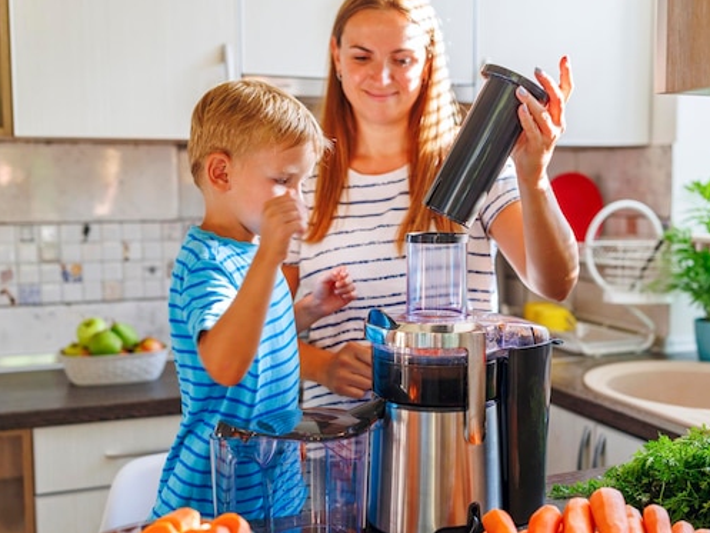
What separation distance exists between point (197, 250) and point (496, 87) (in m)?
0.40

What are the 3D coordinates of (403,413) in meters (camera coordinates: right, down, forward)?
(0.05, 0.16, 0.98)

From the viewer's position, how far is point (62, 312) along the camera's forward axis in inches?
95.4

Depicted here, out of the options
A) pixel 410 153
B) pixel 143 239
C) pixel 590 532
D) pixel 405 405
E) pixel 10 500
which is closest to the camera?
pixel 590 532

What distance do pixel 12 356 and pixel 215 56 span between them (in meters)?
0.93

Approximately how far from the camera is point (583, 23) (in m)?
2.35

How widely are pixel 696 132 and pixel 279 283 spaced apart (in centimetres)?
148

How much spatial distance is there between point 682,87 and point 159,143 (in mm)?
1876

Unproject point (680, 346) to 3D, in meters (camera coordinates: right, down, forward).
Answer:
(0.83, 0.20, 2.31)

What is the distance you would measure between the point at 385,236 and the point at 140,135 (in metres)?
0.91

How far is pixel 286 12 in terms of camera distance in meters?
2.17

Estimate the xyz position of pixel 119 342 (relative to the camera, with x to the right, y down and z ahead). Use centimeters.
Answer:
(-55, 18, 214)

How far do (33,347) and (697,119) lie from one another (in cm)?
179

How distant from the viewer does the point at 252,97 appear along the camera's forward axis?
112cm

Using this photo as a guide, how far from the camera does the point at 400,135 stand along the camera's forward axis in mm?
1462

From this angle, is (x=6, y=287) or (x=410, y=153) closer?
(x=410, y=153)

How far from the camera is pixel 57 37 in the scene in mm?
2054

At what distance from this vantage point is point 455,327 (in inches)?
37.7

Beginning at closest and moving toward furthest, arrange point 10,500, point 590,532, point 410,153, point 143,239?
point 590,532 < point 410,153 < point 10,500 < point 143,239

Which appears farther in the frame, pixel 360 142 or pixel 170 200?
pixel 170 200

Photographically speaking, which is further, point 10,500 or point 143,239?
point 143,239

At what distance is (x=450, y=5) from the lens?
89.3 inches

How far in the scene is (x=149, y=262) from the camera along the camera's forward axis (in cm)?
249
